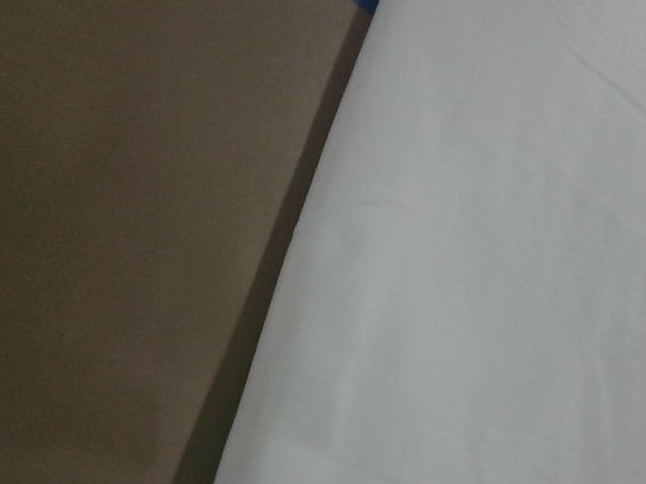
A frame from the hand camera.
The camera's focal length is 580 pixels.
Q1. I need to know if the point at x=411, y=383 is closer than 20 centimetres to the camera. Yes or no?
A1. No

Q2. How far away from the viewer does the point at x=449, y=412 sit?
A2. 25.2 centimetres

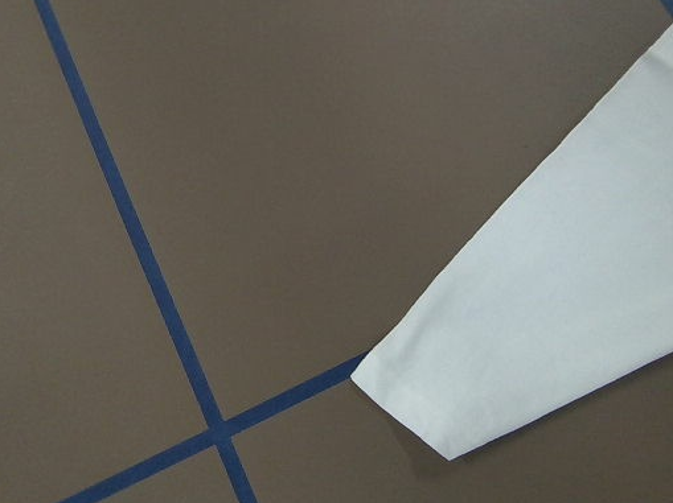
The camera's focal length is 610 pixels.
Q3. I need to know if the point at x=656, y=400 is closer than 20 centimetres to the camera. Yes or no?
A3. No

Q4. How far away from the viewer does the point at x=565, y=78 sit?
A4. 41.8 centimetres

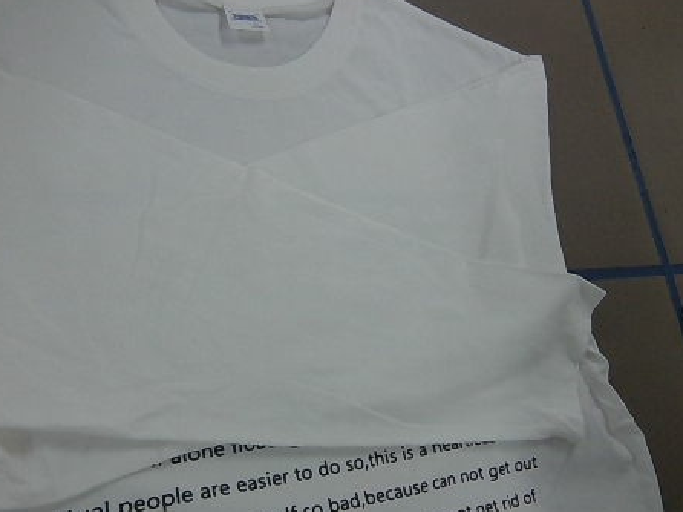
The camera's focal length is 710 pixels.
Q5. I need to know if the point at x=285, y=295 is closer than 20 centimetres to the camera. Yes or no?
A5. No

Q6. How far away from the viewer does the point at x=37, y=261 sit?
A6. 41.1 centimetres

